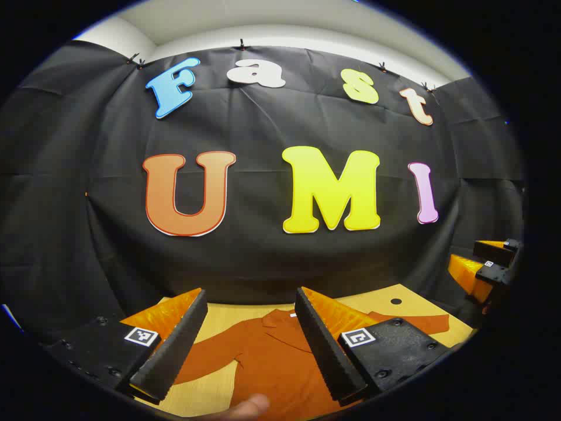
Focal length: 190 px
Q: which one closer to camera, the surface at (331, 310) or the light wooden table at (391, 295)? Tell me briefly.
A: That would be the surface at (331, 310).
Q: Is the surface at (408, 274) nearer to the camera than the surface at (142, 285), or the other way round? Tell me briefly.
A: It looks like the surface at (142, 285) is nearer.
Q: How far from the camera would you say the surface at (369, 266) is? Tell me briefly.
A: It's about 63.9 cm away.
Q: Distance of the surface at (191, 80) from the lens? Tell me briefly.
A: 51.6 cm from the camera.
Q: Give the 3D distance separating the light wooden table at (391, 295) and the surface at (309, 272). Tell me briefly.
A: Best guess: 43.9 cm.
